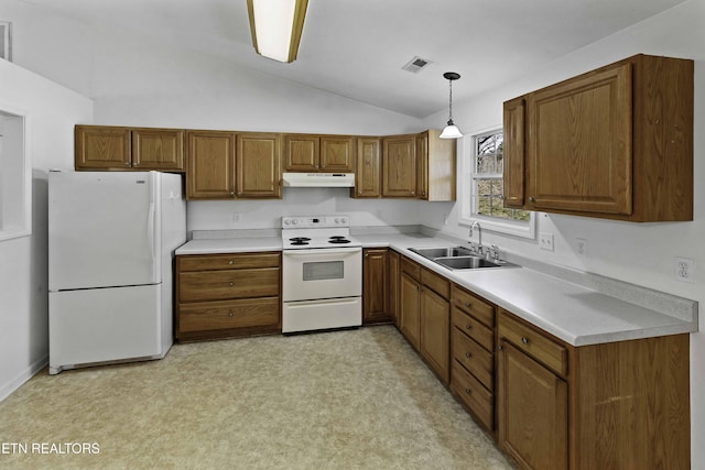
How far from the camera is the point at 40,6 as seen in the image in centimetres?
364

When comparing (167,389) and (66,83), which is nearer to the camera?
(167,389)

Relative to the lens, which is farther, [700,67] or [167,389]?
[167,389]

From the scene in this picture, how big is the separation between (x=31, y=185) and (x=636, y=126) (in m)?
3.94

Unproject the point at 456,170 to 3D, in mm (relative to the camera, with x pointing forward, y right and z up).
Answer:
(3922, 1052, 656)

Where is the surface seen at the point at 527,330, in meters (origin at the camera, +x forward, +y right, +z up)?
(1.85, 0.83, -0.46)

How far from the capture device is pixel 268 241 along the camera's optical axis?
164 inches

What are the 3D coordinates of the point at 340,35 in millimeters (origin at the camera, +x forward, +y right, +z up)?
(2879, -86, 1478)

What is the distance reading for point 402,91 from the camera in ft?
12.5

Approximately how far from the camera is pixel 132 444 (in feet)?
7.36

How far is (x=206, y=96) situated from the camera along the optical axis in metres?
4.16

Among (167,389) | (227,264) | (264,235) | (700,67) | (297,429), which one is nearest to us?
(700,67)

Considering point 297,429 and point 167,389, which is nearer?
point 297,429

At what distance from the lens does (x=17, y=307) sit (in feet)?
9.55

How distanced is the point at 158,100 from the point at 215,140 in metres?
0.80

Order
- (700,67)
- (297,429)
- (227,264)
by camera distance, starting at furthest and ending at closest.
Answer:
1. (227,264)
2. (297,429)
3. (700,67)

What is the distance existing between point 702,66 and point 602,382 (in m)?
1.39

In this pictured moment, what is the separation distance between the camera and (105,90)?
12.9 feet

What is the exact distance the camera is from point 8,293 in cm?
281

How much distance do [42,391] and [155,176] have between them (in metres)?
1.79

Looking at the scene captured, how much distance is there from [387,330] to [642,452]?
2558mm

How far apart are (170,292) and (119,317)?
0.46 metres

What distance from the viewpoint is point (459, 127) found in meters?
3.75
